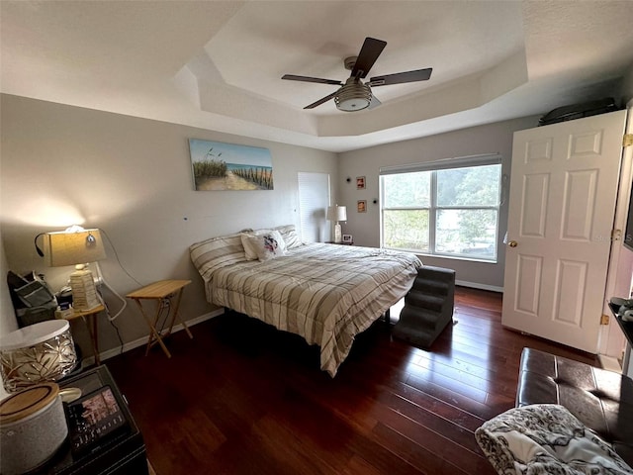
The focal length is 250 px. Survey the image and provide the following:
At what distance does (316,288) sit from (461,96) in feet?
8.57

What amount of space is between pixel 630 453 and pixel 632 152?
2153 millimetres

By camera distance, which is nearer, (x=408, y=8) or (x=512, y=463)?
(x=512, y=463)

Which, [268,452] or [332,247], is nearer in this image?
[268,452]

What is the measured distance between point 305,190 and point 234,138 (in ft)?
4.85

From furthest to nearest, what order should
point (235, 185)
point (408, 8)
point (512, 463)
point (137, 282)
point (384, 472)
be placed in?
point (235, 185) → point (137, 282) → point (408, 8) → point (384, 472) → point (512, 463)

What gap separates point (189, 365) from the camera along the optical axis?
2277 millimetres

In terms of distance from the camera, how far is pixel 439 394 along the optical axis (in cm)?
182

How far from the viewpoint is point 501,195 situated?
3406mm

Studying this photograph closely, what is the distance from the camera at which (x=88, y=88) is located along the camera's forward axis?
191 centimetres

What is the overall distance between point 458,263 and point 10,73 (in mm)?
5002

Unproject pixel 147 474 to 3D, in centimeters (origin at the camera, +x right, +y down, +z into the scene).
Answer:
(-49, 68, 73)

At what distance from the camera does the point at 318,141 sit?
3.96 meters

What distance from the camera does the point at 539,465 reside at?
652 mm

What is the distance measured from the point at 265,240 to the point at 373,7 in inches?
94.2

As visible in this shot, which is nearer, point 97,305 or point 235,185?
point 97,305

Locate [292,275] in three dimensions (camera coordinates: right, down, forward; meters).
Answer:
(-0.23, 0.37, 2.44)

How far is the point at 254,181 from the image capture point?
3.57 meters

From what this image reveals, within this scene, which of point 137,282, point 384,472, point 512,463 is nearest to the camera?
point 512,463

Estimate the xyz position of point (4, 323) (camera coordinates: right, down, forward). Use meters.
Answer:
(-1.76, 0.48, 1.43)

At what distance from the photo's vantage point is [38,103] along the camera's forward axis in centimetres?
203

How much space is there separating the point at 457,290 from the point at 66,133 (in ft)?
15.9

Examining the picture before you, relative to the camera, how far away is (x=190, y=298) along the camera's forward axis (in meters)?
3.03
